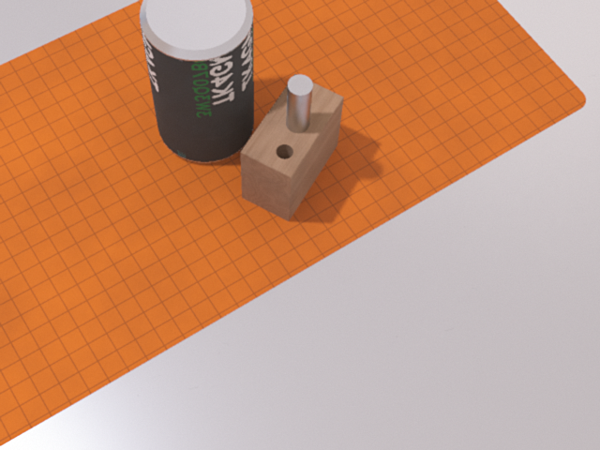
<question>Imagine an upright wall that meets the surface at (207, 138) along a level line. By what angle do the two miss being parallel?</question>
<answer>about 0 degrees</answer>
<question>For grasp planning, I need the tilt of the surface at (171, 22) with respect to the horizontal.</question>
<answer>about 0 degrees</answer>
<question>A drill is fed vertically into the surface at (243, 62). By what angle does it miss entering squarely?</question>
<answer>about 90 degrees</answer>
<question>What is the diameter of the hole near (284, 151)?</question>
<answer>about 1.1 centimeters</answer>
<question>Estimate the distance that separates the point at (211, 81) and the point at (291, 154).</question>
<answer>about 7.0 centimeters</answer>
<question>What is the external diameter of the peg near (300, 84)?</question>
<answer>about 1.5 centimeters</answer>
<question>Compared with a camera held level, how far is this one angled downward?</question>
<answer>about 63 degrees</answer>
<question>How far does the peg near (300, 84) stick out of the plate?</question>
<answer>about 4.1 centimeters</answer>
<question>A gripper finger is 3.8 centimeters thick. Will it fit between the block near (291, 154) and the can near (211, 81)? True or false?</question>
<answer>false</answer>
